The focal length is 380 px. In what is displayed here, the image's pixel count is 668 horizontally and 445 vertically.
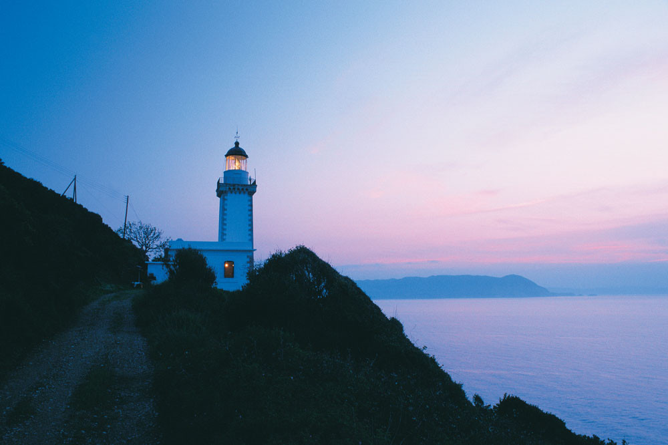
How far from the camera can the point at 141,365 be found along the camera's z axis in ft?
30.1

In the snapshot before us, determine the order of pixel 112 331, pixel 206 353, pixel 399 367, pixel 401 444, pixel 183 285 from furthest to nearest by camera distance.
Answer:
pixel 183 285, pixel 112 331, pixel 399 367, pixel 206 353, pixel 401 444

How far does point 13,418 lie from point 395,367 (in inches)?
317

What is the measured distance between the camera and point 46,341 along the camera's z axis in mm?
10773

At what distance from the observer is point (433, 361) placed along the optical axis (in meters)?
11.0

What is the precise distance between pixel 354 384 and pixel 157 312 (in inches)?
398

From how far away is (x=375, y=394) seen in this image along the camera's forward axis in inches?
268

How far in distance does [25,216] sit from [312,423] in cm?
1181

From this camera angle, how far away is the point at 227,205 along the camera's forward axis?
31.6 meters

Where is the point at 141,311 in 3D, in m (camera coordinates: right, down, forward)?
(-7.84, 3.60, 15.57)

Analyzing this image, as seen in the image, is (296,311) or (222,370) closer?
(222,370)

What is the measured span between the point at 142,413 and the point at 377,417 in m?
4.01

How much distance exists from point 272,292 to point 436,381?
5.06 meters

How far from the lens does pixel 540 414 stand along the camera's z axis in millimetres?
12258

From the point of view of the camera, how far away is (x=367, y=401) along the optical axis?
258 inches

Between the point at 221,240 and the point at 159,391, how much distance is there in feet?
79.9

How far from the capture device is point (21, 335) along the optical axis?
31.4ft

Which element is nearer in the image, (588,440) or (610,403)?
(588,440)

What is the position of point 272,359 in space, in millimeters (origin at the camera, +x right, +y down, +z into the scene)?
(-1269, 2806, 7859)

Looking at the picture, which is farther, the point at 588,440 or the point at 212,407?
the point at 588,440

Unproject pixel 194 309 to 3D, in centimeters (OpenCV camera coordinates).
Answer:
(-524, 326, 1441)

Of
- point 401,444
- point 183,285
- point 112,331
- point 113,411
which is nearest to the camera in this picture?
point 401,444

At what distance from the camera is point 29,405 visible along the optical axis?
661 centimetres
